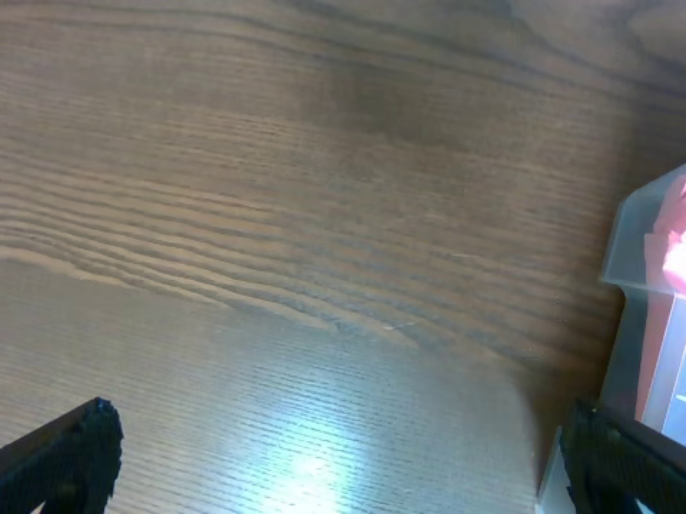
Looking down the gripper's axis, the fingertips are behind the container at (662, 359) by 8.9cm.
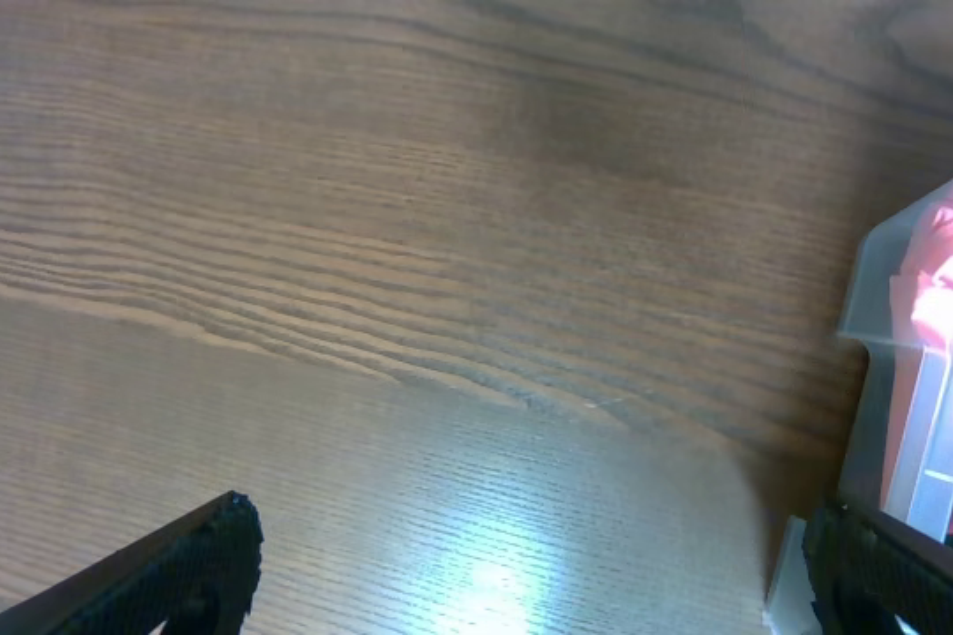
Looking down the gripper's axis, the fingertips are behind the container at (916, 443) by 8.4cm.
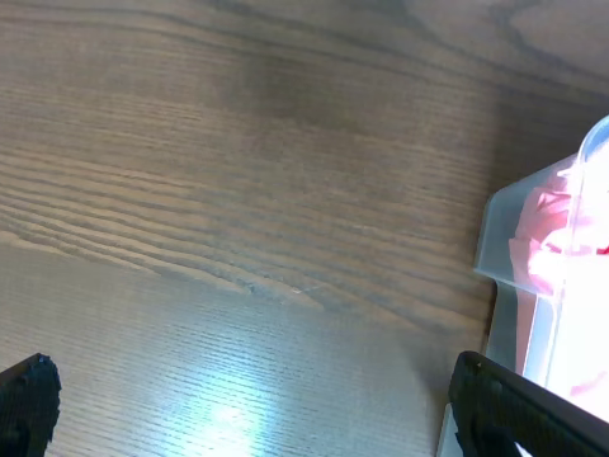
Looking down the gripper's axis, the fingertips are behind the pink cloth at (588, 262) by 11.1cm.
